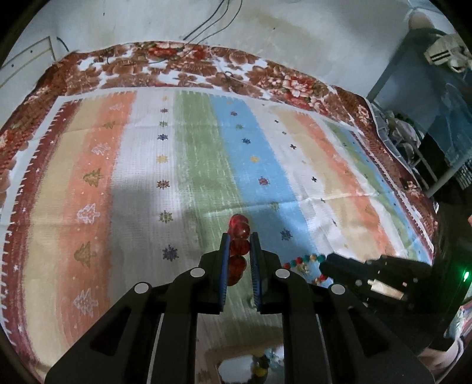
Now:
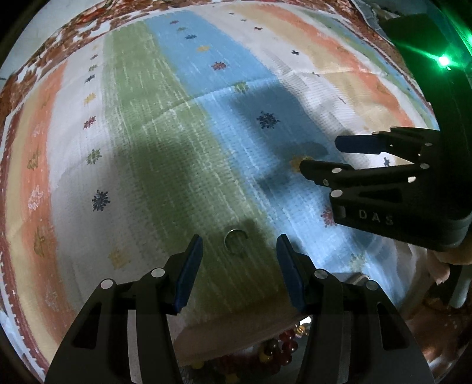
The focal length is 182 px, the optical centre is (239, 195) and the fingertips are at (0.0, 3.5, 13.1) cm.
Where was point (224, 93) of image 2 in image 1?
[264, 208]
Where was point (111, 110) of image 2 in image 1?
[184, 185]
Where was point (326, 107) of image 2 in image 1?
[322, 229]
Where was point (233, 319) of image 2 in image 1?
[242, 348]
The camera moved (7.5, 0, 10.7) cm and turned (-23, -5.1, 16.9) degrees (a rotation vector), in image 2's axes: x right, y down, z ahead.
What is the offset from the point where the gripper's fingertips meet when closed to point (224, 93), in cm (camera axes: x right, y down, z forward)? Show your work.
Match in image 1: (264, 208)
Lens distortion: significant, but it mostly cancels in the depth
With the camera's turn undone = (264, 208) rotated by (23, 5.1, -16.9) degrees = (274, 122)
Disparity in x = 274 − 224 = 50 px
Pixels from centre = 274 − 239 = 35 px
Depth = (focal length × move right − pixels from centre × move ahead) / disparity = (182 × 7.5 − 35 × 10.7) / 50 = (1365 − 374.5) / 50 = 990.5 / 50 = 19.8 cm
Right of the camera ≈ -1.9 cm
Down from the camera ≈ -12.5 cm
From the fingertips = (right, down, depth) − fingertips = (-1.9, -12.5, 19.8) − (0.0, 3.5, 13.1) = (-1.9, -16.0, 6.7) cm
Would the fingertips close on that exact spot? no
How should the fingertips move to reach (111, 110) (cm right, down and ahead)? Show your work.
Match in image 1: (184, 185)
Lens distortion: too large to triangulate
Depth by eye ≈ 16.8 cm
Right of the camera ≈ -16.1 cm
Down from the camera ≈ -10.6 cm
From the fingertips = (right, down, depth) − fingertips = (-16.1, -10.6, 16.8) − (0.0, 3.5, 13.1) = (-16.1, -14.1, 3.7) cm
Would the fingertips close on that exact spot? no
